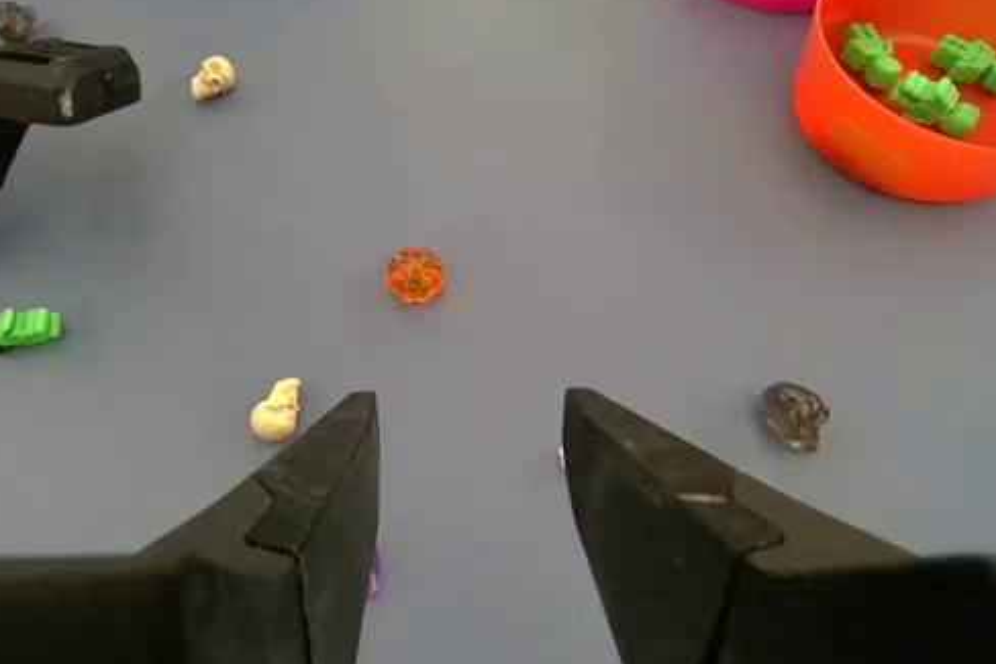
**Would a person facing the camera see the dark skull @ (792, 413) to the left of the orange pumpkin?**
yes

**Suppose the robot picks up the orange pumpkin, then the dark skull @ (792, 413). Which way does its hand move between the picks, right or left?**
right

